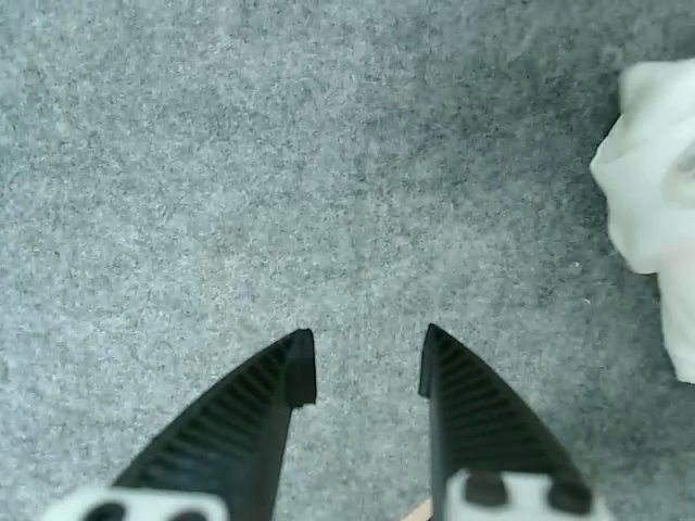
Give me the direct distance from pixel column 570, row 75 to pixel column 109, row 242. Give it in metres.
Roughly 0.220 m
Report the point-to-point distance between pixel column 622, row 397 and pixel column 480, row 187. Give it in metres.
Roughly 0.123 m
In three-dimensional space, how far apart are pixel column 323, row 491 and pixel column 327, row 239 (metres)?
Roughly 0.135 m
How far back from the lens is pixel column 323, row 491 (metres)?
Roughly 0.258 m
Camera-to-pixel column 570, row 75 range (metres)?
Roughly 0.204 m
I want to know how far pixel column 622, row 397 is from the camera. Give it in metres.
Roughly 0.234 m
Pixel column 327, row 239 closer than 0.5 m to the lens? (yes/no)
Yes
